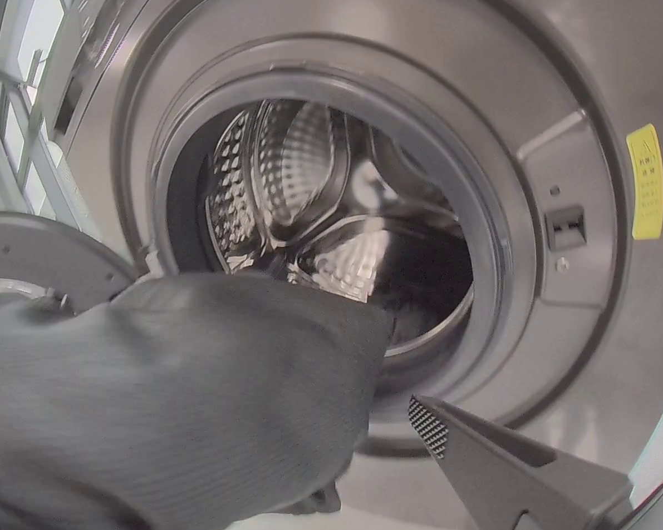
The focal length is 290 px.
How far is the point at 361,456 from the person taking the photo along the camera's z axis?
31.3cm

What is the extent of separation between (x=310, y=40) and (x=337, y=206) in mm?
363

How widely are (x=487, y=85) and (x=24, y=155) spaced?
11.825 ft

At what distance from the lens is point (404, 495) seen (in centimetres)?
32.7

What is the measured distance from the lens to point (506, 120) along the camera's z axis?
126 millimetres

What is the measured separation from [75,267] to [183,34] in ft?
0.882

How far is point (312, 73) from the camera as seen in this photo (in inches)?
5.62

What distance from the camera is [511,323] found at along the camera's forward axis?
0.173 meters

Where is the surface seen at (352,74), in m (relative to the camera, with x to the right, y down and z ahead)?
(0.015, -0.102, 0.138)

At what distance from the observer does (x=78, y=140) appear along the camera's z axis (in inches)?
9.73

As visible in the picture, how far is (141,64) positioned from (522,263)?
309mm

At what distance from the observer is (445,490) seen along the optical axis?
0.289 m

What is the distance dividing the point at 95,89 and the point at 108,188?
0.119m

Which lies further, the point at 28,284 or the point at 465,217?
the point at 28,284

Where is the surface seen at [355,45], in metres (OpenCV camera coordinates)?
(0.018, -0.116, 0.132)

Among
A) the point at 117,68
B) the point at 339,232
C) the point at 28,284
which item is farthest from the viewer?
the point at 339,232

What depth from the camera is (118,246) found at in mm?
321

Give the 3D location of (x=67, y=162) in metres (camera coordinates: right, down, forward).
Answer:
(-0.366, -0.146, 0.282)

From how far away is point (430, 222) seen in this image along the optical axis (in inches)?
18.28

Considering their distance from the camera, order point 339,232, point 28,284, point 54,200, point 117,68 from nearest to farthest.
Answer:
point 117,68, point 28,284, point 339,232, point 54,200

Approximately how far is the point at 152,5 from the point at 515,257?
297 mm

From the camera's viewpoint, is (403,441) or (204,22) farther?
(403,441)

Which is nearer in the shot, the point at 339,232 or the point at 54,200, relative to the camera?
the point at 339,232
